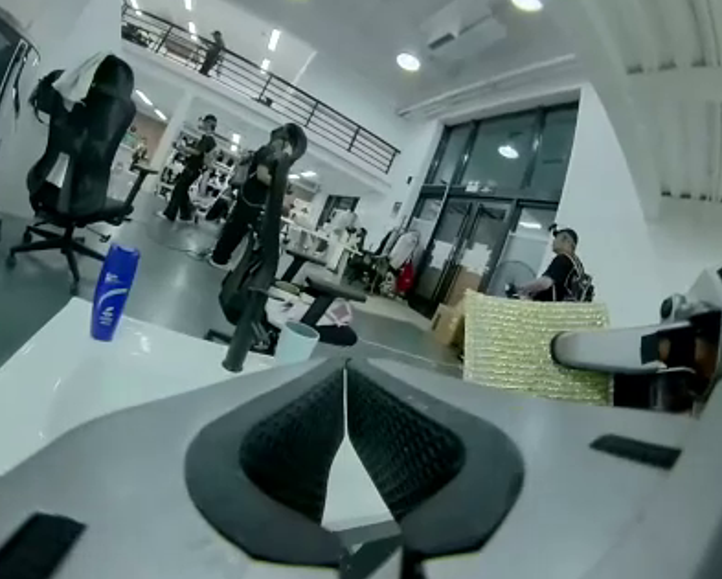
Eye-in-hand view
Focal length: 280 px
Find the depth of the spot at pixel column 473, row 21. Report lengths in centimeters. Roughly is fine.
About 333 cm
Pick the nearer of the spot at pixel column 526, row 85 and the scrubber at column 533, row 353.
The scrubber at column 533, row 353
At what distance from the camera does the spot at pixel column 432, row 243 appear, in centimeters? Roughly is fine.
About 570 cm
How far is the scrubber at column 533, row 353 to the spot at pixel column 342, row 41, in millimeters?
About 7243 mm
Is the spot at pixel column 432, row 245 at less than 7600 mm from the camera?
Yes
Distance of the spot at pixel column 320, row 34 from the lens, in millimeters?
About 4514 mm
